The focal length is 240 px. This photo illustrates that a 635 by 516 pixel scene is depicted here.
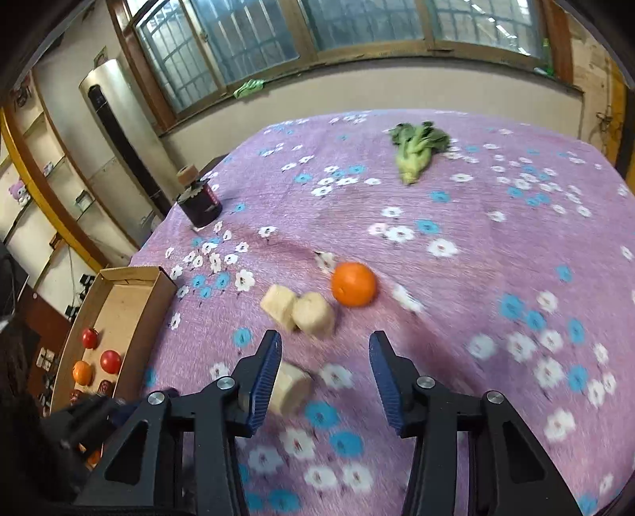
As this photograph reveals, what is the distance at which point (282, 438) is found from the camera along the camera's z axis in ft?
0.454

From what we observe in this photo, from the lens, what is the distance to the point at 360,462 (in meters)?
0.117

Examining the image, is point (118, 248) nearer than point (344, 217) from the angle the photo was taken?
No

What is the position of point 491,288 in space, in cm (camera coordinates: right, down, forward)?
(13.2, 1.2, 16.0)

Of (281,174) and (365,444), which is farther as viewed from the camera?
(281,174)

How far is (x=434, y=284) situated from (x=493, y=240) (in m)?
0.081

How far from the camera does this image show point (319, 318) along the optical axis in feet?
0.519

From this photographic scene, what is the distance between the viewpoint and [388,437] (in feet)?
0.405

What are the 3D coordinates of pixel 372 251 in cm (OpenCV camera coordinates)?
(4.3, -2.0, 21.7)

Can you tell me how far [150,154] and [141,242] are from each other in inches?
30.50

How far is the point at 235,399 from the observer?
7.3cm

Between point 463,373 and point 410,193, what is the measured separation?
20.2 centimetres

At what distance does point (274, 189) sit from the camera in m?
0.338

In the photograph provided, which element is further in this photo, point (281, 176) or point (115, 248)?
point (115, 248)

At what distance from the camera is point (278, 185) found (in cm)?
34.4

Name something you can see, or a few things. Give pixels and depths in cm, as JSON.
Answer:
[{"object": "dark jar", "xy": [200, 205], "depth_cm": 31.6}, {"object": "purple flowered worktop", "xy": [495, 258], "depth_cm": 17.4}, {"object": "cardboard box", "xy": [131, 314], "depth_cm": 25.5}]

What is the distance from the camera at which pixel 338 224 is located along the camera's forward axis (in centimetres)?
25.4

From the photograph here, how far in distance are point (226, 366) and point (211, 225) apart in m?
0.225
